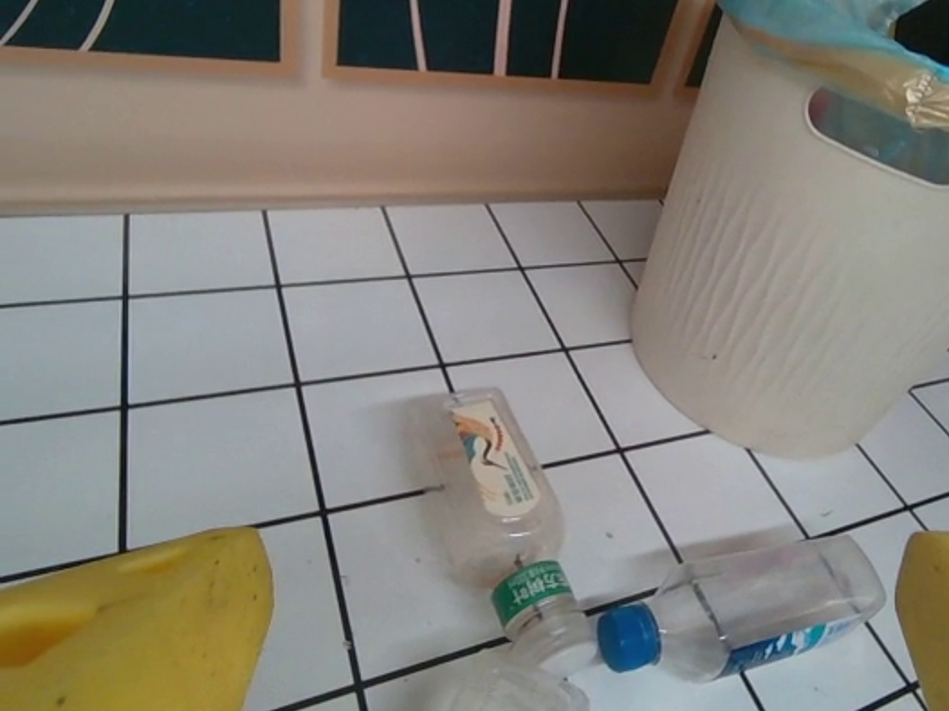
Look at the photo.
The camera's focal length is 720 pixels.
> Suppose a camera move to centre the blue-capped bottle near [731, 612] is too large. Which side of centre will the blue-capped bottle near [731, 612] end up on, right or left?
Left
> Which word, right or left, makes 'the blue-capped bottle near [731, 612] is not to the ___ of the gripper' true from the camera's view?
Left
